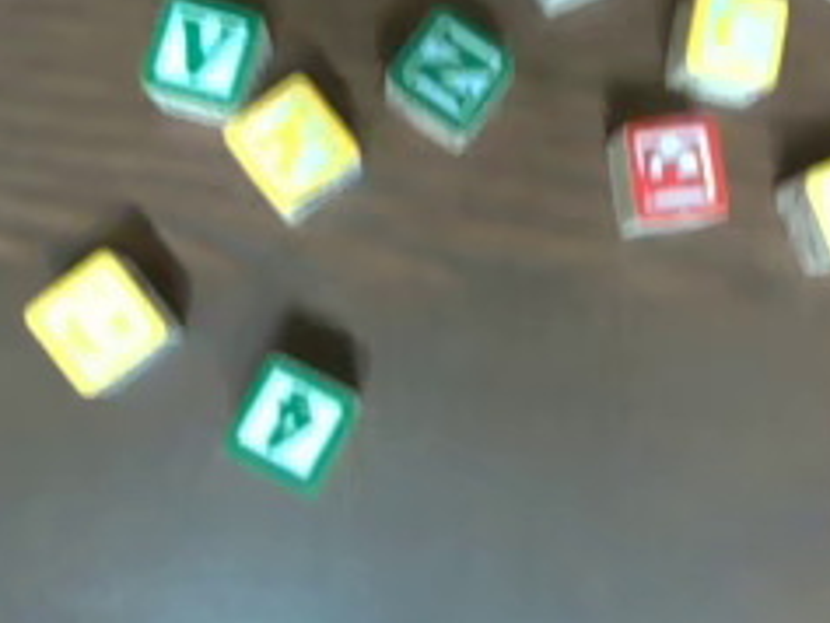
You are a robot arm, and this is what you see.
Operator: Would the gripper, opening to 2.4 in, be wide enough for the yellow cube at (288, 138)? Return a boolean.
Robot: true
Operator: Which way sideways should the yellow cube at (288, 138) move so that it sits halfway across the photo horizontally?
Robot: right
